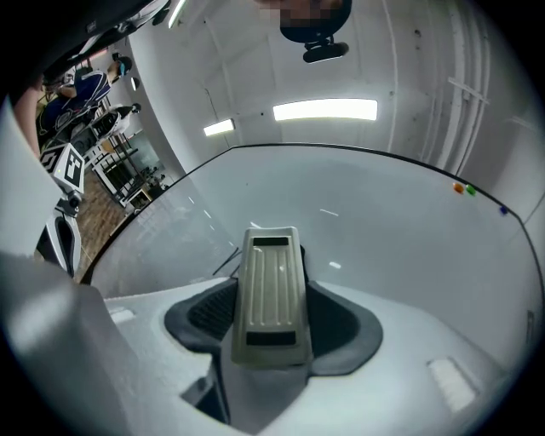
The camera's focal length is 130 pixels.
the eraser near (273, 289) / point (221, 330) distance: 4.6 cm
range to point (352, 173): 22.8 cm
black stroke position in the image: (228, 260)
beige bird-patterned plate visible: no
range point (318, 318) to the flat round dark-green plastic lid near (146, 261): not in frame
